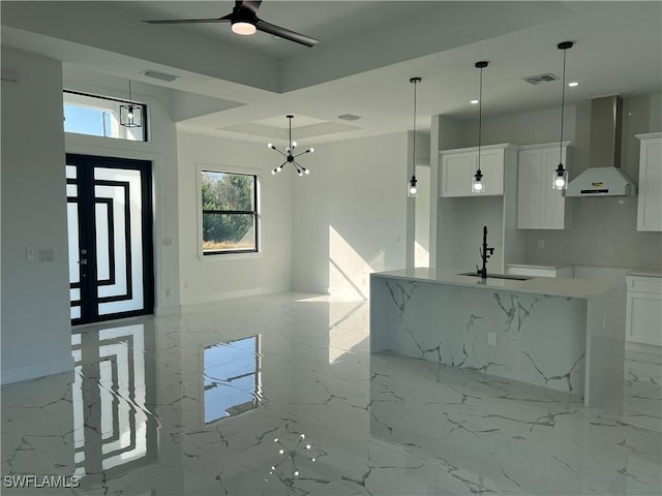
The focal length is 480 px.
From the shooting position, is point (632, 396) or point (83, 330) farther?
point (83, 330)

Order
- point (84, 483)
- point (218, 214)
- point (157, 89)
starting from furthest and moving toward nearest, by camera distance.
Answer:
point (218, 214) > point (157, 89) > point (84, 483)

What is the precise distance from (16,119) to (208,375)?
114 inches

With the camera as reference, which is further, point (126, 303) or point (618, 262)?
point (126, 303)

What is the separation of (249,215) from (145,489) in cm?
700

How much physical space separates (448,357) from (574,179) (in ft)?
9.32

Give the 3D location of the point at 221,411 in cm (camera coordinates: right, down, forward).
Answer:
(-84, 126, 372)

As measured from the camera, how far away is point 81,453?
121 inches

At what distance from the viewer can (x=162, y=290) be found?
7.36 metres

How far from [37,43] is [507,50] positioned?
3967 mm

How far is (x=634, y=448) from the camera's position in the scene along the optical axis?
311 centimetres

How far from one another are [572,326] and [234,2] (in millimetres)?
3896

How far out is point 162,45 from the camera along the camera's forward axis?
180 inches

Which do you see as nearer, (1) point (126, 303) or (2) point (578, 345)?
(2) point (578, 345)

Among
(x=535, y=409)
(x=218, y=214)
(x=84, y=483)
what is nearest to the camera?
(x=84, y=483)

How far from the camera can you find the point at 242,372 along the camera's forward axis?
4.68 m

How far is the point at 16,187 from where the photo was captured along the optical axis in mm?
4336

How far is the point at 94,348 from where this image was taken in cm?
552

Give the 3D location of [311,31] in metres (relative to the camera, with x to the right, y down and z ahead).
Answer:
(-0.18, -2.06, 4.61)

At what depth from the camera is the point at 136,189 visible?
23.4 ft

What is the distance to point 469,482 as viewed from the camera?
2.71 meters

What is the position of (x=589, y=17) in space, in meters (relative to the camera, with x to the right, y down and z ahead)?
(1.87, -1.67, 3.50)

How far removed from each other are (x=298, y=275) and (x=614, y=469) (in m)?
7.55
